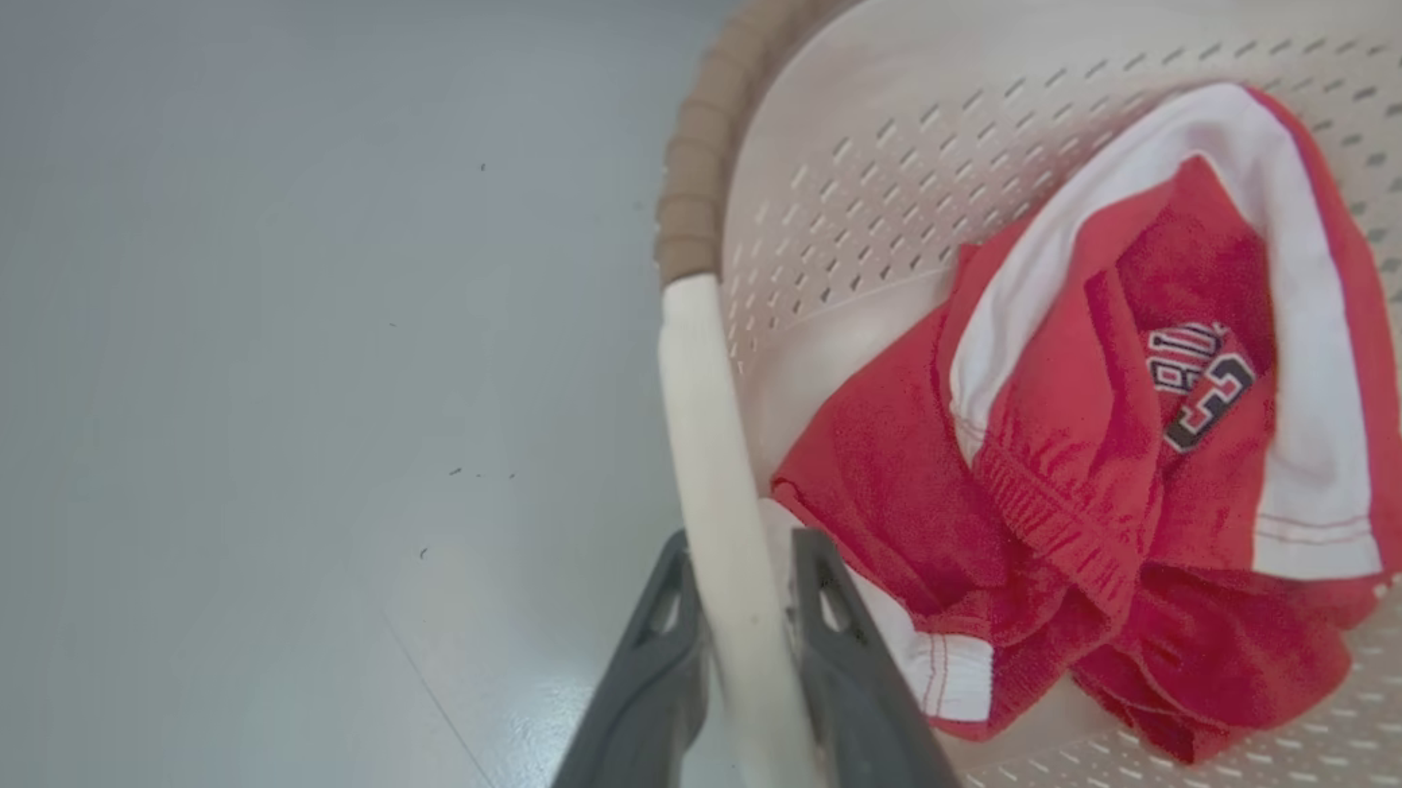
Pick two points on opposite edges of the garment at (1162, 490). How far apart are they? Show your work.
True span: about 17.0 cm
Edges: (987, 240), (1313, 706)
Span in pixels = sqrt((1313 - 987)^2 + (706 - 240)^2) = 569 px
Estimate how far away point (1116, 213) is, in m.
0.182
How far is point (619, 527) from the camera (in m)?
0.254
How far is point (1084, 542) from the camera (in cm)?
17.8
